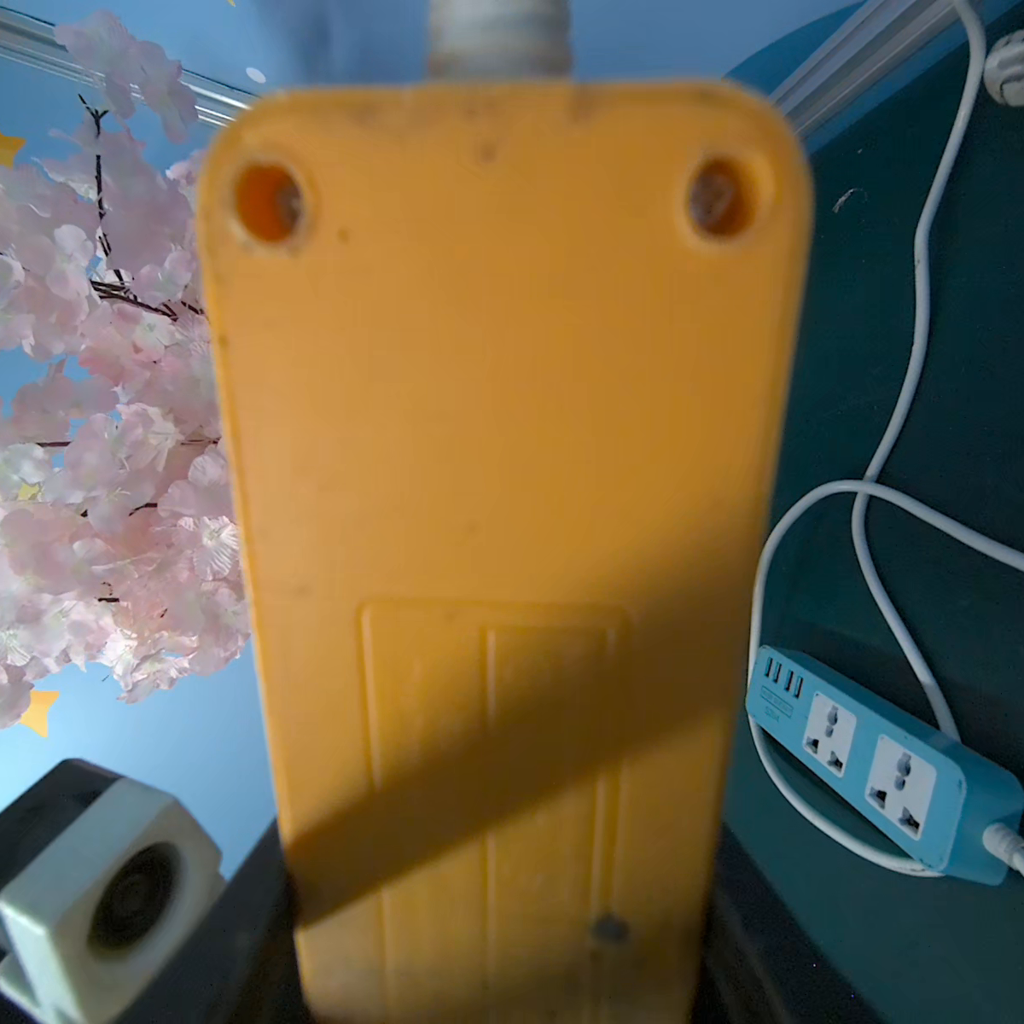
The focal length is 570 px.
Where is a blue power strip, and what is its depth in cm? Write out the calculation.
Location: (886, 770)
Opposite edges: (856, 808), (910, 715)
Apparent span = sqrt((910 - 856)^2 + (808 - 715)^2) = 108 px
True span: about 5.5 cm
Distance = focal length * true span / apparent span = 570 * 5.5 / 108 = 29.0 cm
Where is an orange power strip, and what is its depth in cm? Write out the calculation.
Location: (496, 425)
Opposite edges: (243, 551), (759, 551)
Apparent span = 759 - 243 = 516 px
True span: about 5.5 cm
Distance = focal length * true span / apparent span = 570 * 5.5 / 516 = 6.1 cm
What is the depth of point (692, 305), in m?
0.052
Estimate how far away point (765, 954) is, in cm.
6.6
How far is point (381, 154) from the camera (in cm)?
5.1
